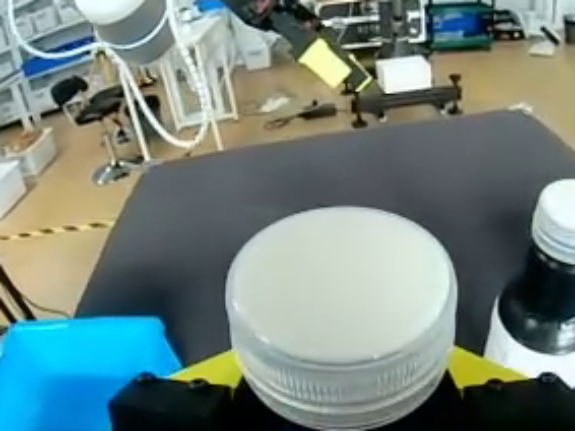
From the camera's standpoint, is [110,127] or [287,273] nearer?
[287,273]

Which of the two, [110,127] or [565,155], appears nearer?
[565,155]

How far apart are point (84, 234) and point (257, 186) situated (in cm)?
176.4

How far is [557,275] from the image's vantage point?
0.160 m

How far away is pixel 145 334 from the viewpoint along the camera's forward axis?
0.322m

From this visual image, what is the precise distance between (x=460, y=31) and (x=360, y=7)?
3.601ft

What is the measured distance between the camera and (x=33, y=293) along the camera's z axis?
1.729 m

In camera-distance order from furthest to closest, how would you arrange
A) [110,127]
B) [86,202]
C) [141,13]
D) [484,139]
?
1. [110,127]
2. [86,202]
3. [484,139]
4. [141,13]

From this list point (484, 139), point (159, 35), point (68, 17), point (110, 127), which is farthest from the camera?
point (68, 17)

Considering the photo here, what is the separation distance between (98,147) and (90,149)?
7.6 centimetres

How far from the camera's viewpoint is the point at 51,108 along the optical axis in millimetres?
3902

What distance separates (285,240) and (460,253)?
383mm

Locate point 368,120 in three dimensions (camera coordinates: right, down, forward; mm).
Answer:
(488, -577, 2548)

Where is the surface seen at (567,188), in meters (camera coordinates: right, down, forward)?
(0.123, -0.011, 0.161)

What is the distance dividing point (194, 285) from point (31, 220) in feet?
7.684

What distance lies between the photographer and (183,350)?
1.266 feet

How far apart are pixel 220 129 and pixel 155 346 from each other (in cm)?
265.0

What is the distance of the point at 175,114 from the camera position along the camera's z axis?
2935 millimetres

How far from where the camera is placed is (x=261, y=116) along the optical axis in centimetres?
291.0

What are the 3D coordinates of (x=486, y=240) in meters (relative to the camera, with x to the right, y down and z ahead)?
(0.213, 0.029, 0.429)

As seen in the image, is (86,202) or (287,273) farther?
(86,202)

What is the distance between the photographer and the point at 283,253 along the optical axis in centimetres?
8.3

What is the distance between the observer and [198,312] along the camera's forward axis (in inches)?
16.72
